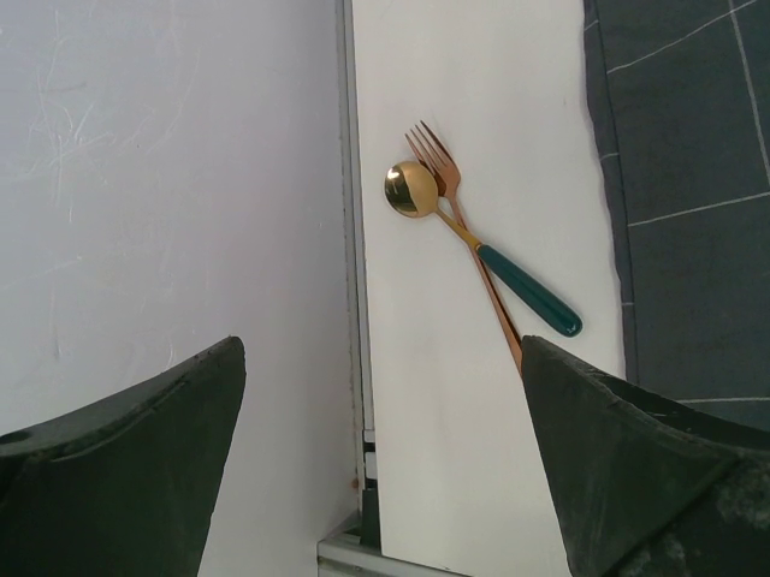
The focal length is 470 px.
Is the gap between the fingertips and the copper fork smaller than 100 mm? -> Nope
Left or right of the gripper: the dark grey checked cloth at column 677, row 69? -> Right
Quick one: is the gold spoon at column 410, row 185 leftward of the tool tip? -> Nope
